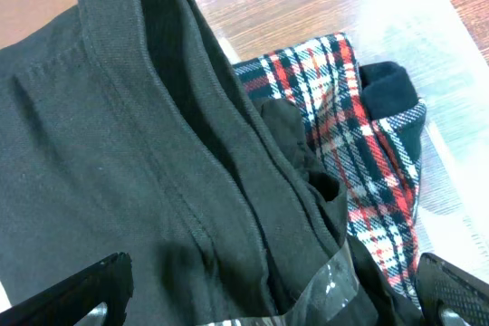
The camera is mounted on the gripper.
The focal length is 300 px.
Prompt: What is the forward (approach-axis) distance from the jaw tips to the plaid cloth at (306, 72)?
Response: Around 9.7 centimeters forward.

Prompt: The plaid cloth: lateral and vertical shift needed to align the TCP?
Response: 1.7 centimeters right and 4.6 centimeters up.

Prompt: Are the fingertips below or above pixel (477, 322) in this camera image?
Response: The fingertips appear above pixel (477, 322) in the camera image.

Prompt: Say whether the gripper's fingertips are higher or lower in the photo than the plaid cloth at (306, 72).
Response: In the photo, the gripper's fingertips appear lower than the plaid cloth at (306, 72).

